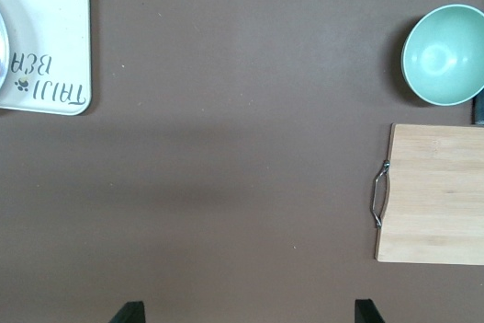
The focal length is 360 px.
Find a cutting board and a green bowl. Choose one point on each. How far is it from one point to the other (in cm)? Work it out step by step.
Cutting board: pixel (457, 201), depth ≈ 58.7 cm
Green bowl: pixel (451, 50), depth ≈ 52.3 cm
Difference in the image plane ≈ 23.3 cm
Depth difference = 58.7 − 52.3 = 6.4 cm
Distance = √(difference in the image plane² + depth difference²) = √(23.3² + 6.4²) = 24.2 cm
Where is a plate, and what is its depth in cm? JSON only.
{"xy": [0, 45], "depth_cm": 52.4}
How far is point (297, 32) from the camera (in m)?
0.527
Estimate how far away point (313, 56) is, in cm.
53.5
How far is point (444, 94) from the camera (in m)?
0.525
